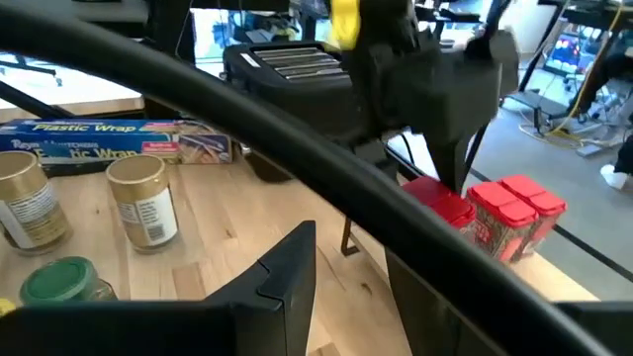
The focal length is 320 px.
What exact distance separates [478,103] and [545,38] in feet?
11.80

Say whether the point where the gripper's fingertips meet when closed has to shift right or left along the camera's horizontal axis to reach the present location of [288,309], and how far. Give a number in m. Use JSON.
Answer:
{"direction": "left", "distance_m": 0.017}

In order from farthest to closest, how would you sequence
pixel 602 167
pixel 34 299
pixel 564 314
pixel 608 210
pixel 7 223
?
pixel 602 167, pixel 608 210, pixel 7 223, pixel 34 299, pixel 564 314

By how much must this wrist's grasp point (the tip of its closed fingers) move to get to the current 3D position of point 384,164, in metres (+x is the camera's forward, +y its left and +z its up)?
(0.130, -0.035, 0.030)

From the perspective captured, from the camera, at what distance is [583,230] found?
5.984ft

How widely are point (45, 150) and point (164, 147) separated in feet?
0.58

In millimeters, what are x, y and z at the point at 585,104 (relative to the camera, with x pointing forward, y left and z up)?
(2840, -2344, 682)

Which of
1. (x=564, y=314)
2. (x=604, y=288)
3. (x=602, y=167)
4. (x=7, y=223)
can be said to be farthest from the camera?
(x=602, y=167)

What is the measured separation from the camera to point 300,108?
1.555 ft

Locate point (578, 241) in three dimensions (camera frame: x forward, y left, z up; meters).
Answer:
(1.736, -1.395, -0.335)

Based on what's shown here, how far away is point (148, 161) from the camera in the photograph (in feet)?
1.21

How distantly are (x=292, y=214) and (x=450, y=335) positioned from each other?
0.42 meters

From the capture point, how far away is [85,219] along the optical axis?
432mm

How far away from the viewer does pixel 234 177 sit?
1.776 ft

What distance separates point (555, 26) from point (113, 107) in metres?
3.62

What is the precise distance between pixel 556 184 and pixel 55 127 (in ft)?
8.74

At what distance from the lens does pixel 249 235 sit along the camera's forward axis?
1.436 ft

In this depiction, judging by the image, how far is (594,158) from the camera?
2564 mm

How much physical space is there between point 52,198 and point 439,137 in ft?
1.40

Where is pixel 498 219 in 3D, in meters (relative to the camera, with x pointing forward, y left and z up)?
(0.329, -0.182, -0.040)

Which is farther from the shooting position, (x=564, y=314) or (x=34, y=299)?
(x=34, y=299)

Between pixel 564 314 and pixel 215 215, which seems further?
pixel 215 215

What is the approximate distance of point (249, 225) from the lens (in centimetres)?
45.4

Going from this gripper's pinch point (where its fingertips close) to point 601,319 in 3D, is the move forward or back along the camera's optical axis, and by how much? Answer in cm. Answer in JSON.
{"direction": "back", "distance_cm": 7.4}

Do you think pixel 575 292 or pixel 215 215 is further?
pixel 215 215

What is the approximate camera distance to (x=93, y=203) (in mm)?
458

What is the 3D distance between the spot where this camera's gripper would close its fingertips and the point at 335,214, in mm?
382
